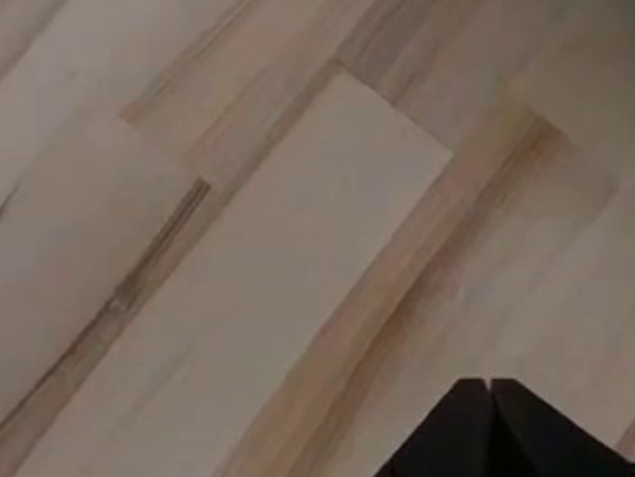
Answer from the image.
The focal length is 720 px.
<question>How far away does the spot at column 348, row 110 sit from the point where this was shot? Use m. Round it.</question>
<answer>0.21 m</answer>
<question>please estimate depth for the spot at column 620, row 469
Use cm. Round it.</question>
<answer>7 cm</answer>
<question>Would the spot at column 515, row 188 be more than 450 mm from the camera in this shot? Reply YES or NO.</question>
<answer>NO</answer>
